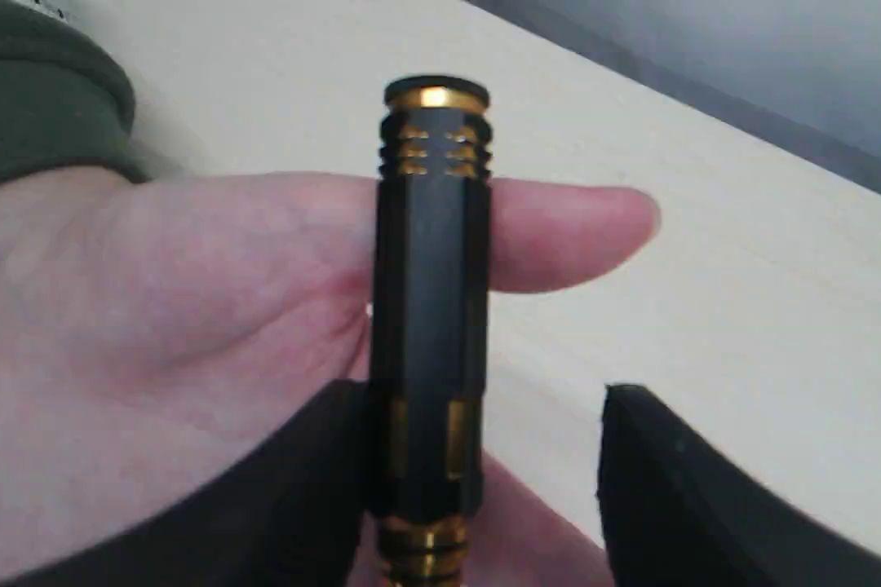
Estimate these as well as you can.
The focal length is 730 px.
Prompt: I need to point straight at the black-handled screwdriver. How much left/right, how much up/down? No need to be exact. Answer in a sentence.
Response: Centering the claw on the black-handled screwdriver means moving it 1cm to the left and 4cm up.

